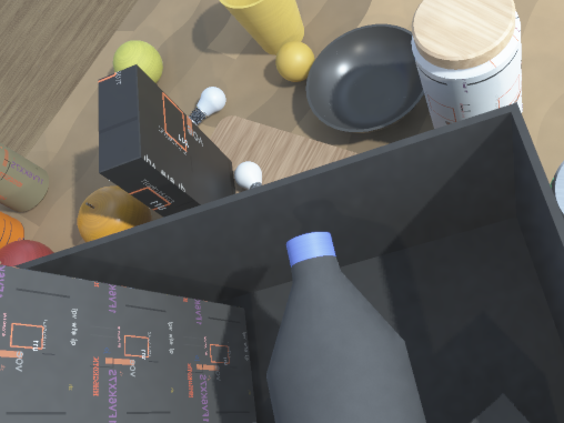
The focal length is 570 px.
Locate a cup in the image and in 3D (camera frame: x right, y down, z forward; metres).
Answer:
[269, 12], at (-0.012, -0.206, 0.596)

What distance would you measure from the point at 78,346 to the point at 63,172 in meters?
0.379

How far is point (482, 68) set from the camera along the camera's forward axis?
412 mm

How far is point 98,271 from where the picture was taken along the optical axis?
45.9cm

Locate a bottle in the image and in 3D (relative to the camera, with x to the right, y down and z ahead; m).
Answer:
[352, 422], at (0.038, 0.112, 0.296)

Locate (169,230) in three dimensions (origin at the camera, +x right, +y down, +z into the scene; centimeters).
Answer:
(-8.0, 1.4, 41.5)

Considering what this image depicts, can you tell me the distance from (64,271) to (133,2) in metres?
1.728

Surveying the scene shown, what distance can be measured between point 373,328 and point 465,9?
0.254 m

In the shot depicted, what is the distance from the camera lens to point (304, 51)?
1.980 feet

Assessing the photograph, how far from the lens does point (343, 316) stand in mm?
325

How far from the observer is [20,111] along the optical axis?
1.964m

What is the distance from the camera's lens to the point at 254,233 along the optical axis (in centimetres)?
43.7

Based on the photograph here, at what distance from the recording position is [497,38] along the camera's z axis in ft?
1.303

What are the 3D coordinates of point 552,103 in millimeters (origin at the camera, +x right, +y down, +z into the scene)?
(253, -101, 510)

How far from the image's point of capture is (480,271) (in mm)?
470
